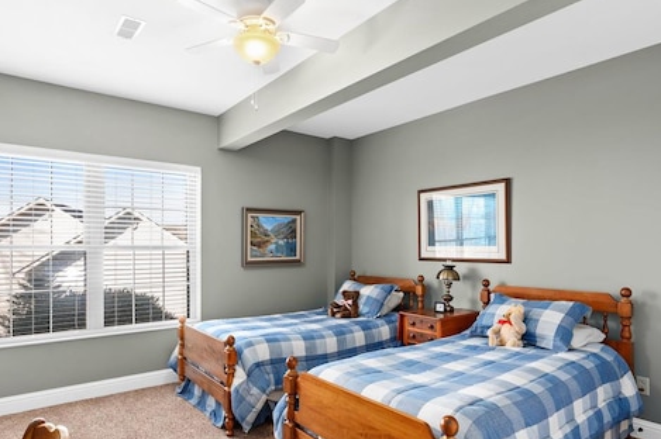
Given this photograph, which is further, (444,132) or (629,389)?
(444,132)

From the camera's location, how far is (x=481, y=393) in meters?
2.13

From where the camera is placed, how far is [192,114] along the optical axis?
4.49m

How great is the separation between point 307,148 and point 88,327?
119 inches

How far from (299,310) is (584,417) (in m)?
3.24

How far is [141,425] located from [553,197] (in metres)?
3.71

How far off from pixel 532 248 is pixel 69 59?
392 cm

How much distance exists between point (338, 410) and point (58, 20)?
282cm

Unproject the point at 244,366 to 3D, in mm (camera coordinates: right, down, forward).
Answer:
(-635, 1088, 3162)

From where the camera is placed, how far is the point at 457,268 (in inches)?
169

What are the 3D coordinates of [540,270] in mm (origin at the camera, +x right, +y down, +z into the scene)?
(1733, 434, 3689)

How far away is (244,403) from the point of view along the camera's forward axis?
10.1 ft

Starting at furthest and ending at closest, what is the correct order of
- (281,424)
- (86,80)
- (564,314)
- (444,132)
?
(444,132)
(86,80)
(564,314)
(281,424)

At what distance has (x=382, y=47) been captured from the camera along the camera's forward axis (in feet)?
8.64

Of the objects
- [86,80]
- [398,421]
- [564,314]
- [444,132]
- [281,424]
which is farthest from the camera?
[444,132]

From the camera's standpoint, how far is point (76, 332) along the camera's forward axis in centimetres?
375

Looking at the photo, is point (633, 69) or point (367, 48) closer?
point (367, 48)

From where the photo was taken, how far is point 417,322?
391 cm

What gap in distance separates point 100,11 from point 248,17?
36.2 inches

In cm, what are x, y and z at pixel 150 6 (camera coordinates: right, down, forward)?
(-104, -122, 257)

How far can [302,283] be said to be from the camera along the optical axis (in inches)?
204

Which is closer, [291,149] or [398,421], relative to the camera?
[398,421]

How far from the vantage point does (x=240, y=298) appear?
15.4 feet
